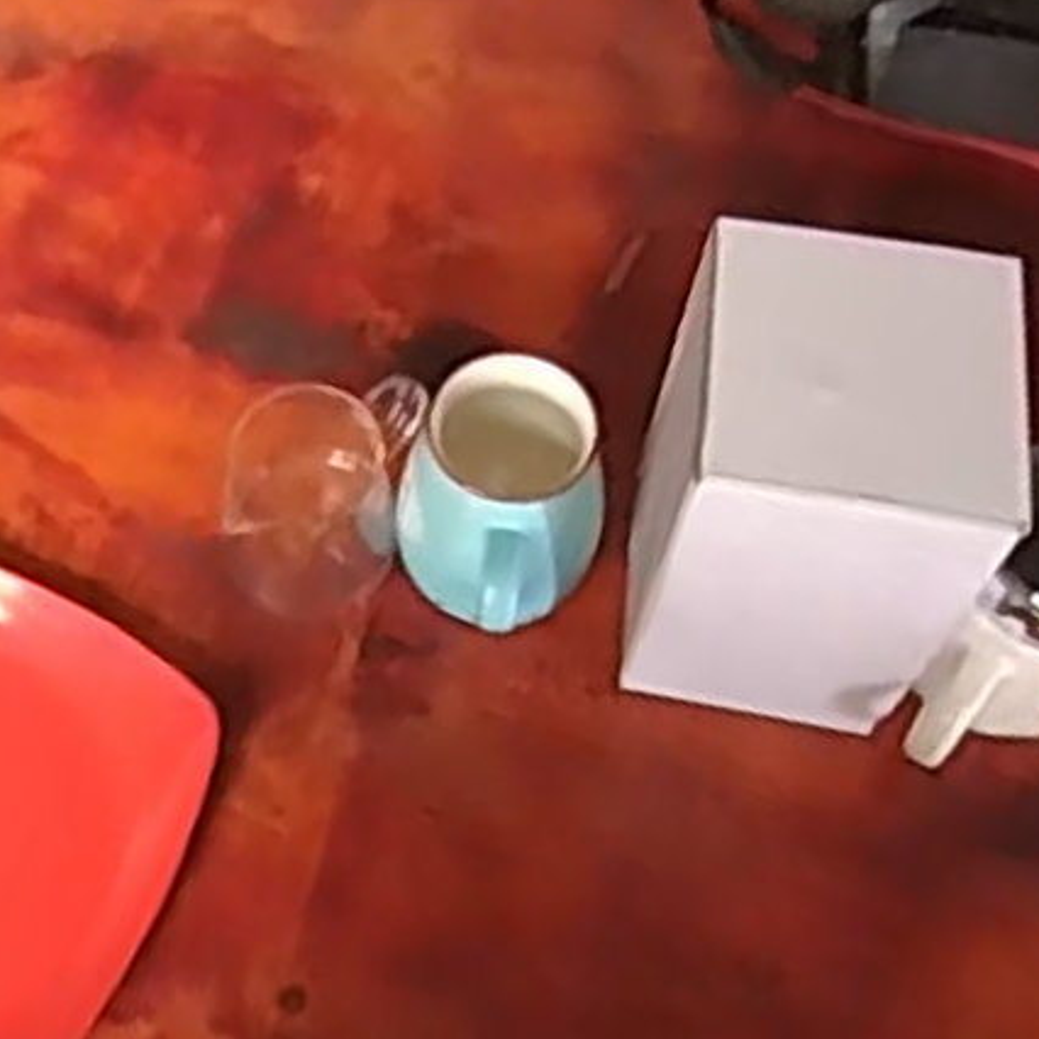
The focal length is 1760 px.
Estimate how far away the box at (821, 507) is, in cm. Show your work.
Opposite edges: (828, 229), (831, 731)
Physical size ≈ 18.9 cm
Size in pixels = √((831 - 828)² + (731 - 229)²) = 502 px
Depth = focal length · physical size / size in pixels = 1760 · 18.9 / 502 = 66.3 cm
